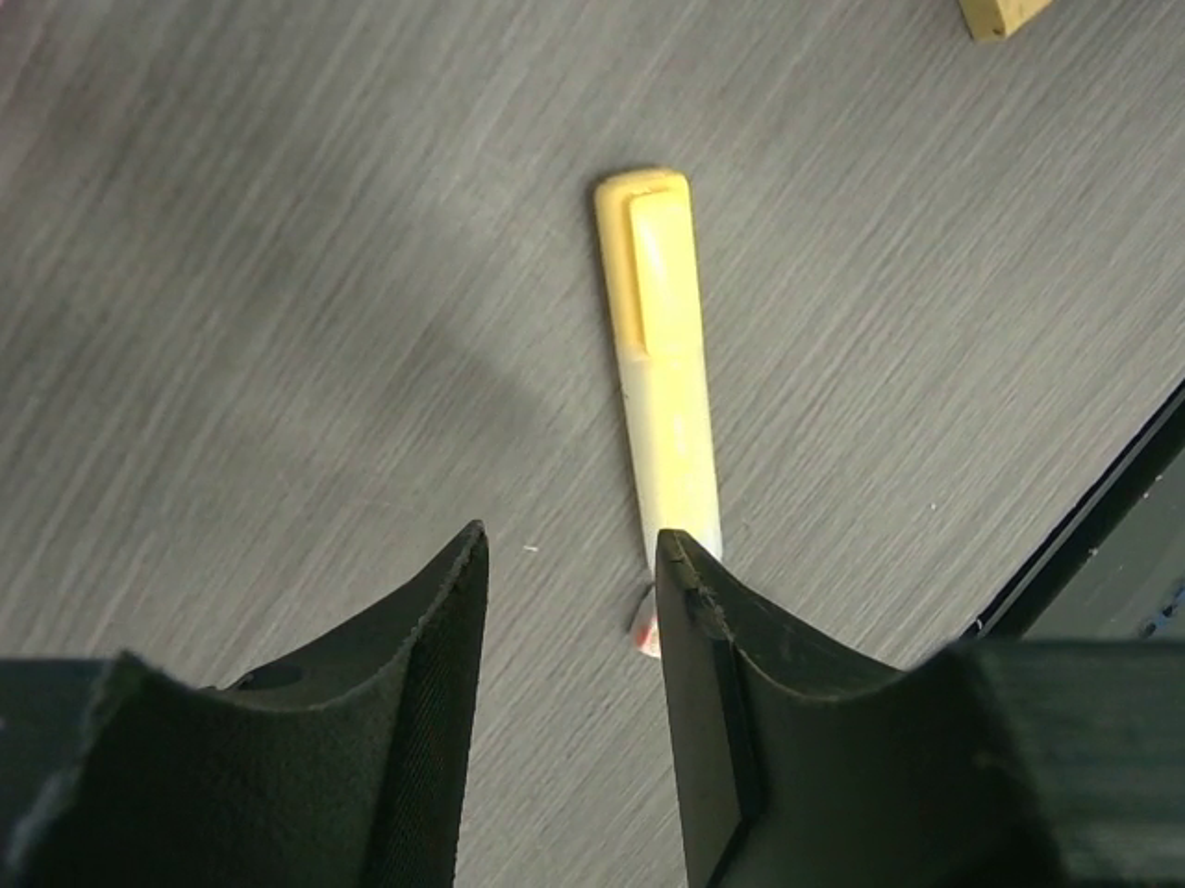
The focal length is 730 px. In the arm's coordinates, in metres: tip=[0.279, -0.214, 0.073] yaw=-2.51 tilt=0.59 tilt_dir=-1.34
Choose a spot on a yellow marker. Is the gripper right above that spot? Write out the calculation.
Yellow marker: pixel (663, 398)
Going straight down, the gripper lands at: (525, 445)
Error right in the image ≈ 0.034 m
Error up in the image ≈ 0.015 m
Image right, in the arm's axes = (cos(yaw), sin(yaw)) = (cos(-2.51), sin(-2.51)) = (-0.807, -0.590)
Image up, in the arm's axes = (-sin(yaw), cos(yaw)) = (0.590, -0.807)
Move = error right × image right + error up × image up = 0.034 × (-0.807, -0.590) + 0.015 × (0.590, -0.807) = (-0.019, -0.032) m
Goal = tip + move = (0.279, -0.214) + (-0.019, -0.032) = (0.260, -0.246) m
Distance to move = √((-0.019)² + (-0.032)²) = 0.037 m
Lined up (within 0.02 m)? 0.037 ≥ 0.02, so no
